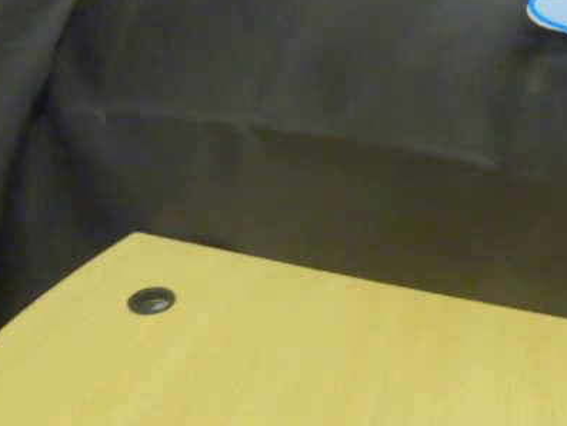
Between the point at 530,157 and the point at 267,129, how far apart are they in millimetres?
307

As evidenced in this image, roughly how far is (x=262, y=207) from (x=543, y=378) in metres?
0.402

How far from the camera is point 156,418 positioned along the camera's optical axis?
0.343 meters

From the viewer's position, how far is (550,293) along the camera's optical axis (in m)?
0.462

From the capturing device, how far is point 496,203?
0.463m

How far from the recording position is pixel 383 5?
1.504ft

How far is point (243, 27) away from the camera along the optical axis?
1.751 feet

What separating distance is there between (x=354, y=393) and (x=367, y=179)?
0.269m

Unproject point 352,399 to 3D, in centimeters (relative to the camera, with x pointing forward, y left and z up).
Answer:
(35.8, -4.9, -17.6)

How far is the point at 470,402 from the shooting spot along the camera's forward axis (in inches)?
13.48

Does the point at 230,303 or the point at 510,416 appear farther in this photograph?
the point at 230,303

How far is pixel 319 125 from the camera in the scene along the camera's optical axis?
525 mm

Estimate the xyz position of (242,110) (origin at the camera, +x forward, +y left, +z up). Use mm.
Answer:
(562, 62, 140)

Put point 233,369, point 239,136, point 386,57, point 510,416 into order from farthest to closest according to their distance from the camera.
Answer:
point 239,136
point 386,57
point 233,369
point 510,416

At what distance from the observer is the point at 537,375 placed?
1.210 feet

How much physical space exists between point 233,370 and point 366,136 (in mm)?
305

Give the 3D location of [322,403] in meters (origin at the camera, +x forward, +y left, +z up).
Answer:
(0.355, -0.022, -0.176)

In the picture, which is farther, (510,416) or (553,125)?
(553,125)

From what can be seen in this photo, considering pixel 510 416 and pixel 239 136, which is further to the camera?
pixel 239 136

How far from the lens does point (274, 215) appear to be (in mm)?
583

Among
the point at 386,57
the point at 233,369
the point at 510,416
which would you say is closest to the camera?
the point at 510,416

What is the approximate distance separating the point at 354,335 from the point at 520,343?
0.599 feet

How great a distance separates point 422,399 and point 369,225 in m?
0.247
